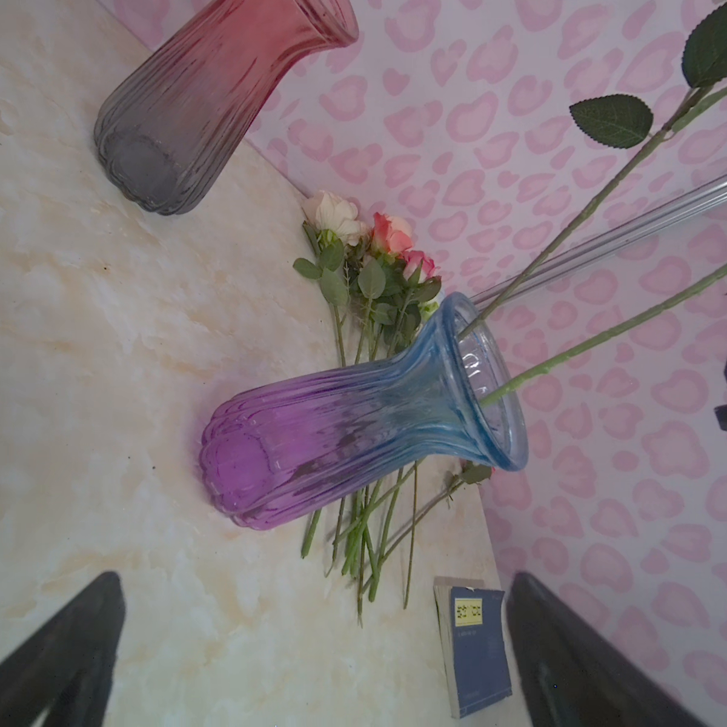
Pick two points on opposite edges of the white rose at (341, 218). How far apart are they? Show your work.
Physical size ≈ 10.3 cm
Edges: (305, 200), (366, 231)
Size in pixels = √((366 − 305)² + (231 − 200)²) = 68 px
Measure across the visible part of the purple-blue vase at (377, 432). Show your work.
Physical size ≈ 22.4 cm
Edges: (217, 507), (507, 372)
Size in pixels = √((507 − 217)² + (507 − 372)²) = 320 px
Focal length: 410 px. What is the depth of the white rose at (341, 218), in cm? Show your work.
Depth = focal length × physical size ÷ size in pixels = 410 × 10.3 ÷ 68 = 62.1 cm
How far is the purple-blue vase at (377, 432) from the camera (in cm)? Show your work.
Depth = focal length × physical size ÷ size in pixels = 410 × 22.4 ÷ 320 = 28.7 cm
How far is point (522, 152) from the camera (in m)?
0.648
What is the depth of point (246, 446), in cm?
29.3
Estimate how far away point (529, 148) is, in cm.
64.1
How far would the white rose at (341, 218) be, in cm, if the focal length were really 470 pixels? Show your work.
Depth = focal length × physical size ÷ size in pixels = 470 × 10.3 ÷ 68 = 71.2 cm
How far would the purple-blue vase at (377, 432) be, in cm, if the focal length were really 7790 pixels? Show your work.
Depth = focal length × physical size ÷ size in pixels = 7790 × 22.4 ÷ 320 = 545.3 cm
